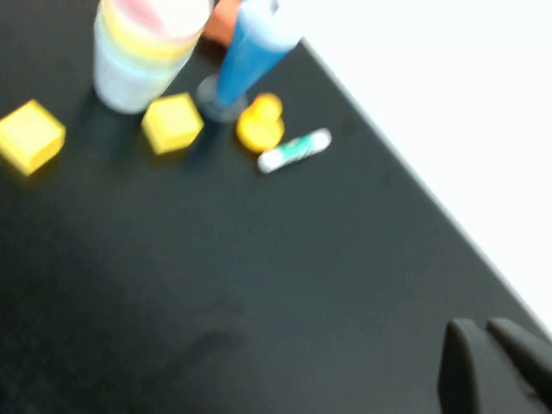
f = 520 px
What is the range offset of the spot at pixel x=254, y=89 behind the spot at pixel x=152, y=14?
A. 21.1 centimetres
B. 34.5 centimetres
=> A
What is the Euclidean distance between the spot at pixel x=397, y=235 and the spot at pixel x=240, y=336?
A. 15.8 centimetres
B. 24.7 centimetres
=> B
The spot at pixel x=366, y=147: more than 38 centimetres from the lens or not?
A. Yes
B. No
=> A
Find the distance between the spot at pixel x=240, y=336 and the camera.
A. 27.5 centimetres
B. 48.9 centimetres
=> B
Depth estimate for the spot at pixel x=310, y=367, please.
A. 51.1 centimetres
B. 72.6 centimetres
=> A
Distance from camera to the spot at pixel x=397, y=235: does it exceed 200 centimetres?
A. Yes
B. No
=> B
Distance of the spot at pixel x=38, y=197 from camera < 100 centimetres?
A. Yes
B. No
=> A
